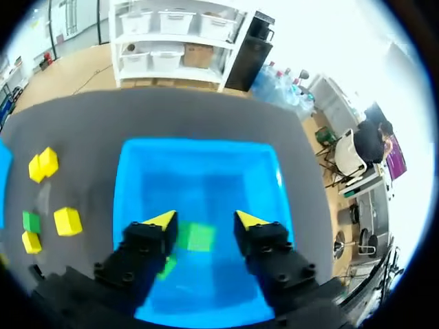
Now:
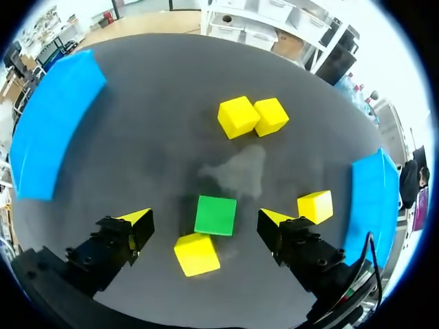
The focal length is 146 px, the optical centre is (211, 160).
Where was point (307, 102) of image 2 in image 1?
[87, 135]
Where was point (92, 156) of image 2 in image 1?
out of view
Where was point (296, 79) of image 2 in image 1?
[90, 115]
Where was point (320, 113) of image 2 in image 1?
[97, 139]
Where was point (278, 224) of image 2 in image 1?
on the gripper
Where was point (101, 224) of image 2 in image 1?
on the gripper
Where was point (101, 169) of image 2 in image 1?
out of view
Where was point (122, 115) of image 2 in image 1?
out of view
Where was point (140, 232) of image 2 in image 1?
on the gripper
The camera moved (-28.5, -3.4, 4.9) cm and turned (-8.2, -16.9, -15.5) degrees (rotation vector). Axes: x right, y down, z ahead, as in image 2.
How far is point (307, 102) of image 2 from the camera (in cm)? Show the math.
Match in image 1: (87, 135)
Lens distortion: too large to triangulate
Estimated depth ≈ 17.8 cm
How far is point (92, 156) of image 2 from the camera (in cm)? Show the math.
Match in image 1: out of view, so can't triangulate
Estimated depth ≈ 13.4 cm
